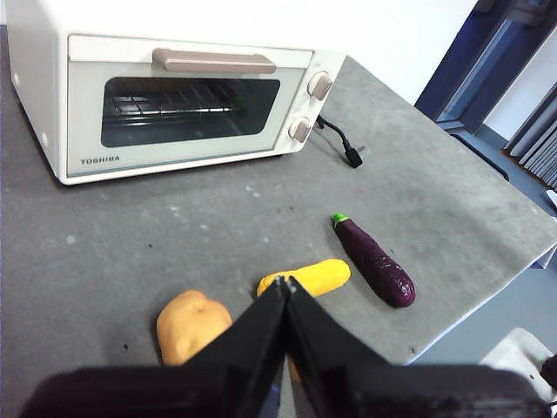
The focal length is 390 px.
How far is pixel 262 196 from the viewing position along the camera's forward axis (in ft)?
1.920

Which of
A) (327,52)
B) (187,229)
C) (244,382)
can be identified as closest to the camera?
(244,382)

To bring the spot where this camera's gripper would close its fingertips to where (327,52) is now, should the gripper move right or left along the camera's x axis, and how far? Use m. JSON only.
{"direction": "right", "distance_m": 0.055}

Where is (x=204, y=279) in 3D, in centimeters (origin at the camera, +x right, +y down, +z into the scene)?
(-9.1, 7.8, 44.5)

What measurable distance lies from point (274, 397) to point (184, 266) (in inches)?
14.51

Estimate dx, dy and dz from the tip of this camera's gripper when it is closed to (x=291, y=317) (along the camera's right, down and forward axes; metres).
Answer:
(0.001, -0.001, -0.020)

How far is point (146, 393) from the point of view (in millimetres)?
53

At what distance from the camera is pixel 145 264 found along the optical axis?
1.417 feet

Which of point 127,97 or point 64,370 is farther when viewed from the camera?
point 127,97

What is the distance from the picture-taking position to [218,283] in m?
0.446

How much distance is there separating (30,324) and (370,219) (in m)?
0.470

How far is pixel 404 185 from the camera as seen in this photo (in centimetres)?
75.6

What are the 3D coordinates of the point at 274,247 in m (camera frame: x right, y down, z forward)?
(-0.014, 0.050, 0.518)

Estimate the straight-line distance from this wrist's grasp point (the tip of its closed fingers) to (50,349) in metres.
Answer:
0.309

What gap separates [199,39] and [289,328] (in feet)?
1.207

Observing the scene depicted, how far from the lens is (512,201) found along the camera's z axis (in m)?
0.872

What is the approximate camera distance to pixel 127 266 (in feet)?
1.386

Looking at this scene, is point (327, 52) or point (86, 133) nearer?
point (86, 133)

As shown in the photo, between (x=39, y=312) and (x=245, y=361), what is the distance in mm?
356

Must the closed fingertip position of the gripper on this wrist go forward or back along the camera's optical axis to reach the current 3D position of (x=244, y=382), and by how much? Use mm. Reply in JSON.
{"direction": "back", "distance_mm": 55}

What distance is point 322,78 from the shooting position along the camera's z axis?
0.545 m

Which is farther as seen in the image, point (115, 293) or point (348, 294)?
point (348, 294)

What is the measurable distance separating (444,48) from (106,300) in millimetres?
1635

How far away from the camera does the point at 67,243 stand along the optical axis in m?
0.416

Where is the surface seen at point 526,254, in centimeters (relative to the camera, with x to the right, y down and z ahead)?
(44.7, 8.4, 73.5)

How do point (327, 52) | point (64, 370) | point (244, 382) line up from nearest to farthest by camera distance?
point (244, 382)
point (64, 370)
point (327, 52)

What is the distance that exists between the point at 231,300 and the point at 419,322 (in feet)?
0.816
